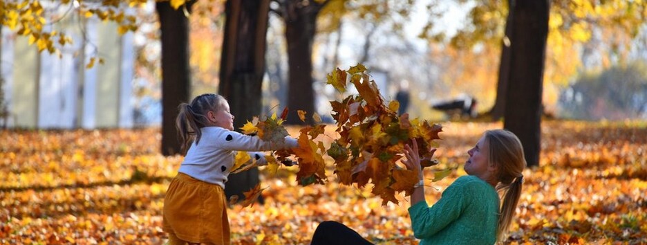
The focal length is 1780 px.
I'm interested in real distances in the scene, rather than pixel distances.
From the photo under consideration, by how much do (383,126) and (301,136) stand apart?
0.60 m

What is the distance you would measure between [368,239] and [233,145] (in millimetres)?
3693

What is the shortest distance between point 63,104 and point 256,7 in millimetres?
30658

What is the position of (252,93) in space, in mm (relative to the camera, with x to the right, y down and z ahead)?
(-699, -290, 17579)

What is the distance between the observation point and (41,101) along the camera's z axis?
45039 mm

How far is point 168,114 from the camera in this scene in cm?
2596

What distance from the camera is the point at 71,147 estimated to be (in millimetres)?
28525

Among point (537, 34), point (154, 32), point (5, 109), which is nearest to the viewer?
point (537, 34)

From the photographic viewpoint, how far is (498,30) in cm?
4875

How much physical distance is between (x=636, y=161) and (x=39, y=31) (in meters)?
8.25

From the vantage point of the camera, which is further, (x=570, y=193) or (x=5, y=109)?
(x=5, y=109)

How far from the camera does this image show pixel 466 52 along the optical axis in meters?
55.7

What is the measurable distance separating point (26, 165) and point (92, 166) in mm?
910

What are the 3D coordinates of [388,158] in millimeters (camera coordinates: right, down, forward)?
(323, 178, 8899)

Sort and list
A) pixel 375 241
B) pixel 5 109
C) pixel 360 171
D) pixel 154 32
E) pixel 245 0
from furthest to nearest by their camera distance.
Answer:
pixel 154 32 > pixel 5 109 > pixel 245 0 > pixel 375 241 > pixel 360 171

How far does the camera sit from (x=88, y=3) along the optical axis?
42227 millimetres

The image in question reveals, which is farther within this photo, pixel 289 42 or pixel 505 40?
pixel 289 42

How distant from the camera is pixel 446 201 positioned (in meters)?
8.28

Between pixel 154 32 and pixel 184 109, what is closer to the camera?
pixel 184 109

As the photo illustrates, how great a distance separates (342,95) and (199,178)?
4.71 feet

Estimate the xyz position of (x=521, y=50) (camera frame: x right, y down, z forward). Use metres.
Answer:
(2.49, -0.90, 22.36)

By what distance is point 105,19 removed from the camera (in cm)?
1773

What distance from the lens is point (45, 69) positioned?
1767 inches
